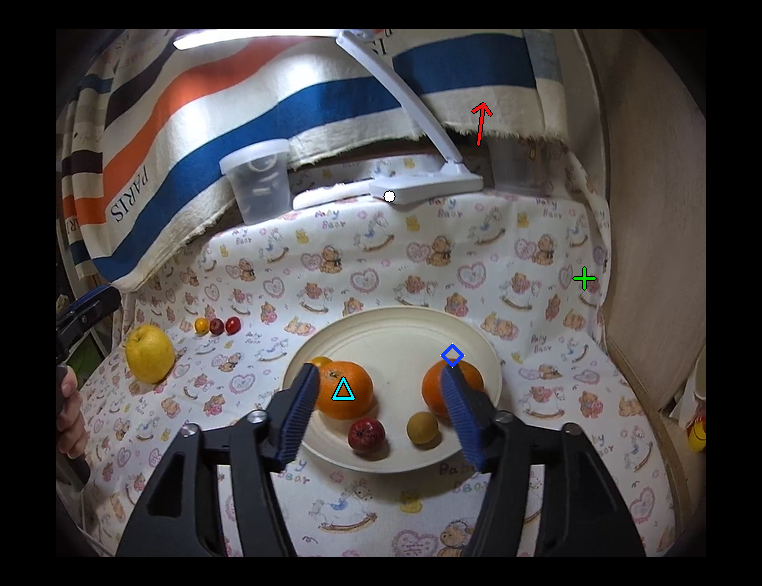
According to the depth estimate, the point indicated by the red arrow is 17 centimeters from the camera.
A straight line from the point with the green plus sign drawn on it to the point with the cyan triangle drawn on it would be 33 centimeters long.
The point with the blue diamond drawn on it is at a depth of 24 centimeters.
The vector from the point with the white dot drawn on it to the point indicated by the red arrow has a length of 14 centimeters.
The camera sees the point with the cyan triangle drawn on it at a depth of 18 centimeters.
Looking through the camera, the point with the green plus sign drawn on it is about 25 centimeters away.
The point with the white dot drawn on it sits 25 centimeters from the camera.
